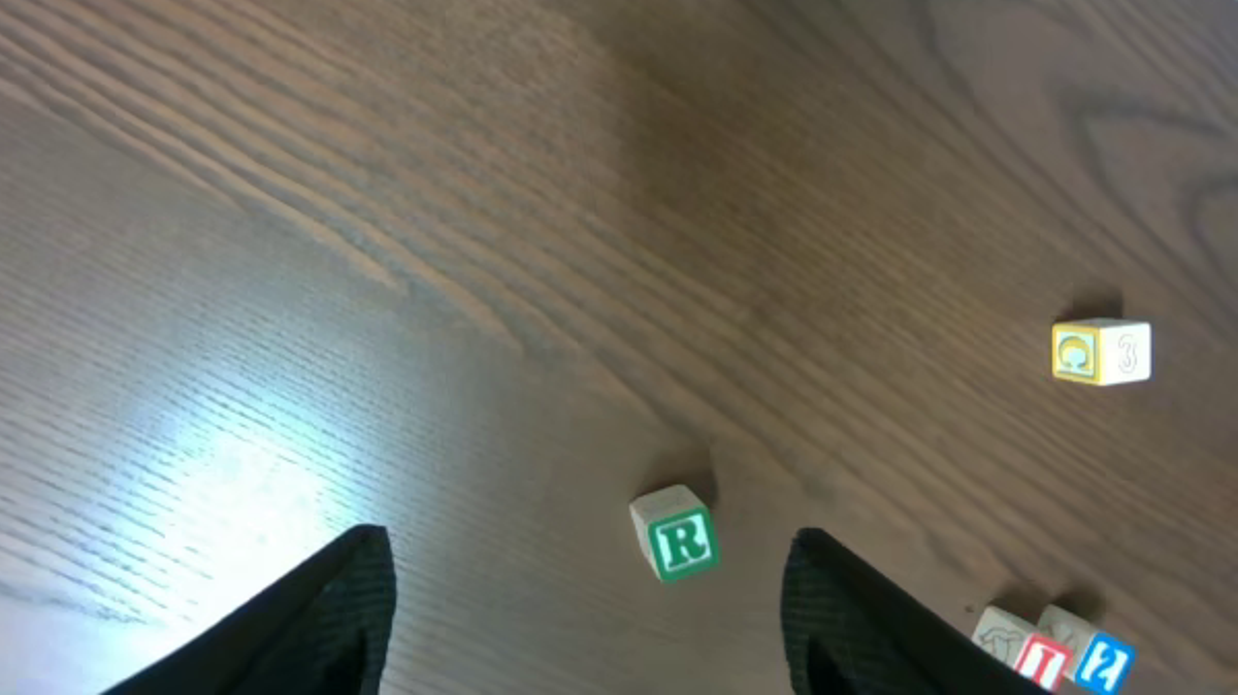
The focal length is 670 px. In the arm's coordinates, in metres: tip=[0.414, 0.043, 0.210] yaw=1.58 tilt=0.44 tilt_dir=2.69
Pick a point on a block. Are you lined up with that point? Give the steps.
Block: at (1102, 345)
Spot straight below the gripper: (483, 365)
Gap right in the image ~ 0.308 m
Gap up in the image ~ 0.011 m
Image right, in the arm's axes = (cos(yaw), sin(yaw)) = (cos(1.58), sin(1.58)) = (-0.009, 1.000)
Image up, in the arm's axes = (-sin(yaw), cos(yaw)) = (-1.000, -0.009)
Move = gap right * image right + gap up * image up = 0.308 * (-0.009, 1.000) + 0.011 * (-1.000, -0.009) = (-0.014, 0.308) m
Goal = tip + move = (0.414, 0.043) + (-0.014, 0.308) = (0.400, 0.351) m
Length of the move = sqrt((-0.014)**2 + 0.308**2) = 0.308 m
Lined up (within 0.02 m)? 0.308 >= 0.02, so no
